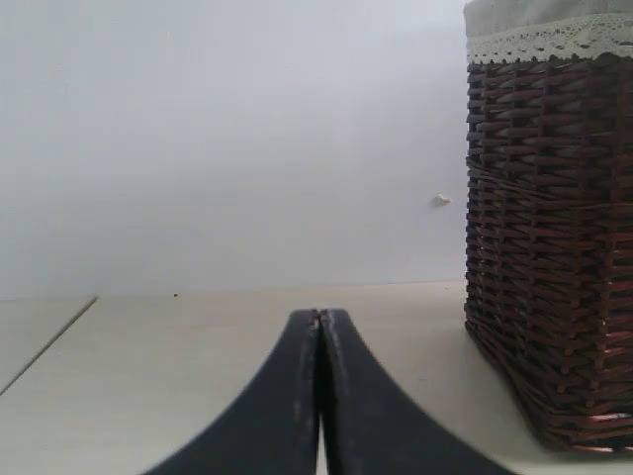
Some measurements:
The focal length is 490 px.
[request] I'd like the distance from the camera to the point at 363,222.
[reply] 68.4 cm.
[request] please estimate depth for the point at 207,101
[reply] 64.0 cm.
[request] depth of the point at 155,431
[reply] 44.2 cm.
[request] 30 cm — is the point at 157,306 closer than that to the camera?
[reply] No.
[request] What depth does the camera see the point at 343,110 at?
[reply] 63.9 cm.
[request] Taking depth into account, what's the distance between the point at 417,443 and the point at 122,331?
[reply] 62.7 cm.
